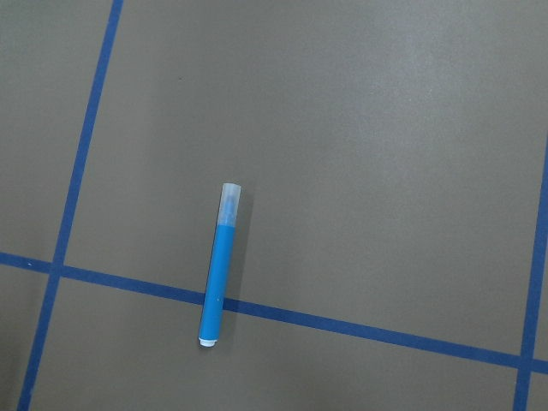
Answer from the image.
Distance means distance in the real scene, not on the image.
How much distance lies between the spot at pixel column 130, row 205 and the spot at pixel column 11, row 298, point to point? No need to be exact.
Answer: 13 centimeters
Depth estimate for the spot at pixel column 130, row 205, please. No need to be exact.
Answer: 35 centimeters
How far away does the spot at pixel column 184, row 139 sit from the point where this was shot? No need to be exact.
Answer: 35 centimeters
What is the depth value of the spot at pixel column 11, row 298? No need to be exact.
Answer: 34 centimeters
